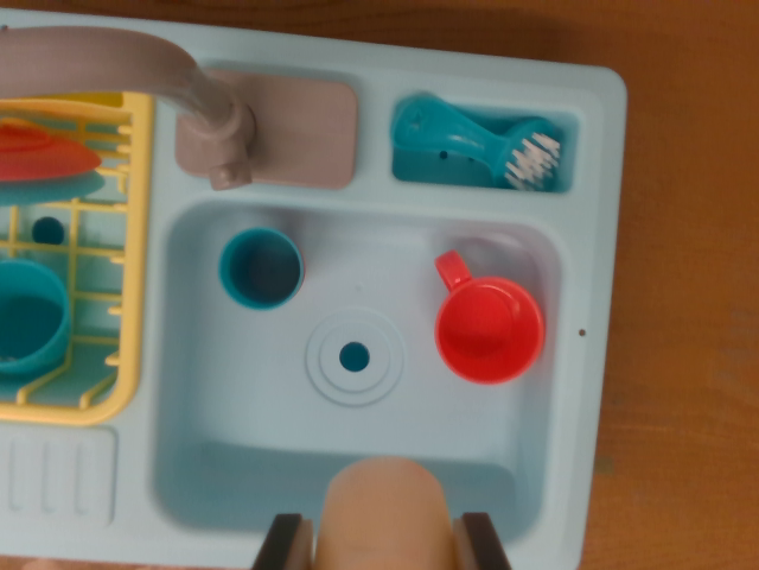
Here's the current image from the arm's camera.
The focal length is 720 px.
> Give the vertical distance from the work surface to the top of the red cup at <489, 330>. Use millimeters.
Its top is 84 millimetres up.
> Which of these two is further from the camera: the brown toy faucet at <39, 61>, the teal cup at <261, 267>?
The teal cup is the more distant one.
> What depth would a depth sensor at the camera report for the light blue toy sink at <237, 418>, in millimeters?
Maybe 431 millimetres.
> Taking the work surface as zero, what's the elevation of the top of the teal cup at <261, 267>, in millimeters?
It reaches 98 millimetres.
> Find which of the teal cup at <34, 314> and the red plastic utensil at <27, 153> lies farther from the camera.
The farther one is the teal cup.
